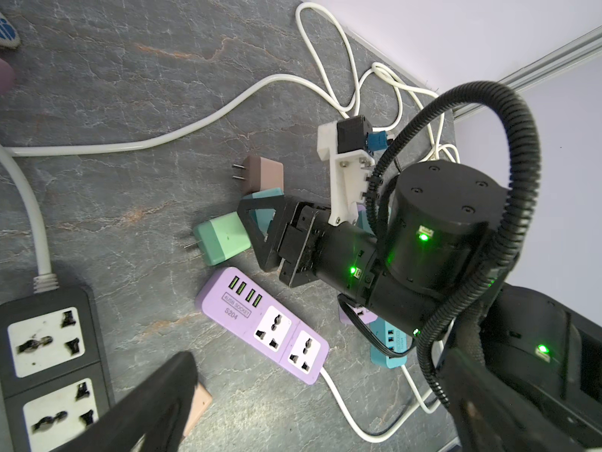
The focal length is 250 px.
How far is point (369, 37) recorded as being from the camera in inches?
19.57

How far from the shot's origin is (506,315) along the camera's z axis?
5.99 inches

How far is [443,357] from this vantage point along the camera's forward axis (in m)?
0.154

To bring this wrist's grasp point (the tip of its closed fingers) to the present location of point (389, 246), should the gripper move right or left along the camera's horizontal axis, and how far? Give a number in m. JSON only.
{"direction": "right", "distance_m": 0.050}

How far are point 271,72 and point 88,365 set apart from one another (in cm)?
36.1

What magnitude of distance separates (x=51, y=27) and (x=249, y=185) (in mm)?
214

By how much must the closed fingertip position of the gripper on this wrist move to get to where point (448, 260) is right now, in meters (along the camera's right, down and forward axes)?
(0.073, -0.033, 0.035)

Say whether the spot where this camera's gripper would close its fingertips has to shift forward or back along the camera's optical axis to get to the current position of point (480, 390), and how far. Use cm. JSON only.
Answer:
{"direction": "back", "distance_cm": 2.2}

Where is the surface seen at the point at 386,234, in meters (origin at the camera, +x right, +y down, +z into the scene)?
(0.056, 0.005, 0.162)

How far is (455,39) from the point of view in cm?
50.9

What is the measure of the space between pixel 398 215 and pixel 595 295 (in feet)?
2.132

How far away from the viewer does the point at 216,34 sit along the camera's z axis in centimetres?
32.4

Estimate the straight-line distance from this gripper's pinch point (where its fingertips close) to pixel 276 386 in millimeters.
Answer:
246

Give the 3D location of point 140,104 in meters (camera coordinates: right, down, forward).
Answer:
(-0.163, -0.116, 0.268)

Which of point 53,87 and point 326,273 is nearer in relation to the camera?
point 326,273

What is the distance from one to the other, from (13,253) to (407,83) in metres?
0.675

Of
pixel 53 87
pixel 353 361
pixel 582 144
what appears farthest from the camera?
pixel 582 144

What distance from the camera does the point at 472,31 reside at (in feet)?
1.617

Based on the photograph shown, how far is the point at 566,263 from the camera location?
20.20 inches

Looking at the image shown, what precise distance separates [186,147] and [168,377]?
25.3 cm

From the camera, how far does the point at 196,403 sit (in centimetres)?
23.5

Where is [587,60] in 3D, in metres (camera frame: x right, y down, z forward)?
(0.625, -0.337, 0.509)

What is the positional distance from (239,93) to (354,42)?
0.293 metres

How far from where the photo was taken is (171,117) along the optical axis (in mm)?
283

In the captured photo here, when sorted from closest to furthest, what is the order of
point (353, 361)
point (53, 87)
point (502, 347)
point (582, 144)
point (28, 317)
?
point (502, 347)
point (28, 317)
point (53, 87)
point (353, 361)
point (582, 144)

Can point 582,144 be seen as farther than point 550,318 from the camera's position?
Yes

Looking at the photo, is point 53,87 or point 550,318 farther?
point 53,87
